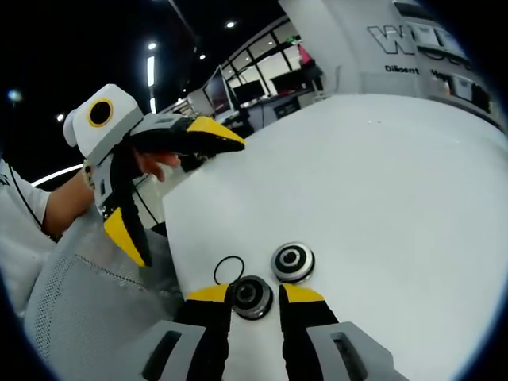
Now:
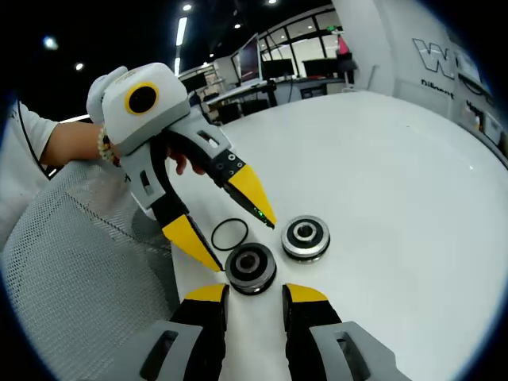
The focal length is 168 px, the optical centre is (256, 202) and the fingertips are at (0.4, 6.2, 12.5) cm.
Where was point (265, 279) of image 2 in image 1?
[263, 304]
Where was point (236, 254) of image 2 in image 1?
[236, 287]
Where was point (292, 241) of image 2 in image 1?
[281, 268]
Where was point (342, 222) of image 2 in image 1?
[325, 237]
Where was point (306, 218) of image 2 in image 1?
[290, 245]
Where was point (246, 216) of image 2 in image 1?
[240, 252]
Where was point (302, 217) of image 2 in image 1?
[286, 245]
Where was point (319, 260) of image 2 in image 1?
[308, 279]
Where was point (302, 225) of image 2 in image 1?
[287, 252]
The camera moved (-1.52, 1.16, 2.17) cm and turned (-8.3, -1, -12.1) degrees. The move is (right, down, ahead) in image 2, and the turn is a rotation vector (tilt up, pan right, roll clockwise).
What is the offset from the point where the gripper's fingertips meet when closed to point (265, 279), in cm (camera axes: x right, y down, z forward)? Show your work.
In image 1: (263, 304)
Lens distortion: too large to triangulate
Depth by eye ≈ 11.6 cm
Right of the camera ≈ 0.7 cm
Down from the camera ≈ 5.7 cm
Offset = (right, down, depth) − fingertips = (0.7, 5.7, 11.6) − (0.4, 6.2, 12.5) = (0.3, -0.5, -0.9) cm
Is that point where the fingertips would close? yes
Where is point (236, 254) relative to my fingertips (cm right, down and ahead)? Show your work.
In image 1: (236, 287)
Lens distortion: too large to triangulate
Depth by eye ≈ 13.6 cm
Right of the camera ≈ -1.7 cm
Down from the camera ≈ 4.4 cm
Offset = (right, down, depth) − fingertips = (-1.7, 4.4, 13.6) − (0.4, 6.2, 12.5) = (-2.1, -1.8, 1.1) cm
Is that point where the fingertips would close? maybe
